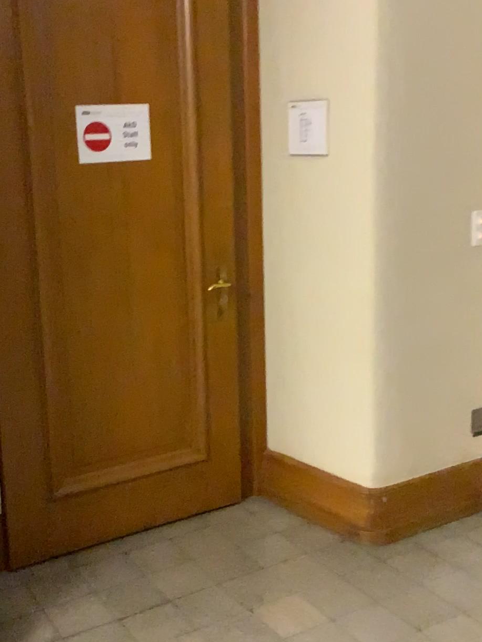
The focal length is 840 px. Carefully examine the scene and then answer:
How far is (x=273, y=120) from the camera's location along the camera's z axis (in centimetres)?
340

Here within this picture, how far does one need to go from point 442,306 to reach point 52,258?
1561mm

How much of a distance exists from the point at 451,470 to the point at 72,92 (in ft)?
7.10

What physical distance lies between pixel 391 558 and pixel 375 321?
91 cm

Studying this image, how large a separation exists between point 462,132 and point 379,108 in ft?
1.37

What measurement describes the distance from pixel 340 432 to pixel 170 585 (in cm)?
90

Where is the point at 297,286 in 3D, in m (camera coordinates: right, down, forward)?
(0.23, -0.15, 3.49)

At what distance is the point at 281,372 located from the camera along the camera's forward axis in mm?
3646

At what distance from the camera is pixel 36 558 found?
3252 mm

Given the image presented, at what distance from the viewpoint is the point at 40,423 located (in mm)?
3171

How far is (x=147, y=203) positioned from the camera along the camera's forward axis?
10.7ft

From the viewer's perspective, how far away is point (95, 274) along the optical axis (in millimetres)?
3191

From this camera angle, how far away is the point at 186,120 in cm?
328

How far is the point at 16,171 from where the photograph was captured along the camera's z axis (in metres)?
2.93

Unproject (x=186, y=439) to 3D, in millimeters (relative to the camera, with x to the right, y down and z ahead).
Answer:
(-230, 500, 3552)

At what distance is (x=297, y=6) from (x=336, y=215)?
833mm

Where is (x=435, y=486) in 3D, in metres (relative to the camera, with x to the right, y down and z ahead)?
(0.79, 0.68, 3.50)

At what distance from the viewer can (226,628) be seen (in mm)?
2831

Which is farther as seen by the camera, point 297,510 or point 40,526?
point 297,510
